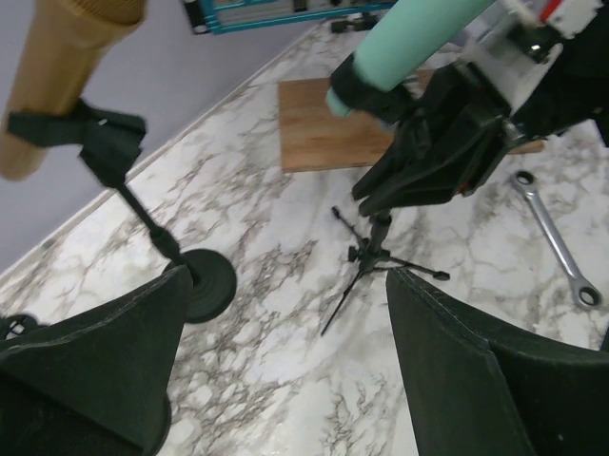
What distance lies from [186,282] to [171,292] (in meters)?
0.018

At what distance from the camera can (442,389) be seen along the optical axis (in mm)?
93

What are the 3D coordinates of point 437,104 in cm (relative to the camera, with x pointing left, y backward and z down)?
(-9.4, -26.7, -9.3)

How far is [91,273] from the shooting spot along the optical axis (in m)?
0.546

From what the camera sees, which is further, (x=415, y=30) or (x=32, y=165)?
(x=32, y=165)

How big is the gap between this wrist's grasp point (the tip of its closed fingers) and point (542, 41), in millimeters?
190

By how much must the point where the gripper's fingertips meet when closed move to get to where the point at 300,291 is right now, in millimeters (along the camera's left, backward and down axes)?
(3, -367, 62)

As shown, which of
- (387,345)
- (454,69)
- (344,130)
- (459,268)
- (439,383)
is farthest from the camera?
(344,130)

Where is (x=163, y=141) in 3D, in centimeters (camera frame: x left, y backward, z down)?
(26.2, -67.5, -16.7)

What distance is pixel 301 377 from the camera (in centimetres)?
45.8

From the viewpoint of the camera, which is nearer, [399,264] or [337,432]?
[337,432]

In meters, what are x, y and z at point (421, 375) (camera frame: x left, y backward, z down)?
(-0.034, -0.110, 0.042)

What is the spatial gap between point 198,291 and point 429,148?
1.179 ft

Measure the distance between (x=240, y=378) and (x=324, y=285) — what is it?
16.2 cm

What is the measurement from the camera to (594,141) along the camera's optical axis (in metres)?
0.630

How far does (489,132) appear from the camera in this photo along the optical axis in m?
0.250

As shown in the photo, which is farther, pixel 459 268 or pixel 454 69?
pixel 459 268

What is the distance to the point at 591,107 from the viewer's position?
0.285 metres

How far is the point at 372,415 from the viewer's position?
0.432 metres

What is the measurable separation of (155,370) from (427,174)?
248 millimetres

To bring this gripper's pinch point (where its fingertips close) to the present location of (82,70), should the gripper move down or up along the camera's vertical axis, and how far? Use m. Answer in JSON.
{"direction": "up", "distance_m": 0.111}

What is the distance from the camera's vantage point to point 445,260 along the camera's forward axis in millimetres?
529

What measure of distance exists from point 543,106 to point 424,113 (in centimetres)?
9.4

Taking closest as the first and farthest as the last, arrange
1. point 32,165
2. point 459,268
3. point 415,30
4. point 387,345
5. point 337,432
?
point 415,30 < point 32,165 < point 337,432 < point 387,345 < point 459,268

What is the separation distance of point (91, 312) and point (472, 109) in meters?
0.247

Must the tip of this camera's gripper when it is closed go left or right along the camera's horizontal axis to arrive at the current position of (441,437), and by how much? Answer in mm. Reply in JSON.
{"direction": "right", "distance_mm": 41}

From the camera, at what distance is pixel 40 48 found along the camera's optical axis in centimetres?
19.5
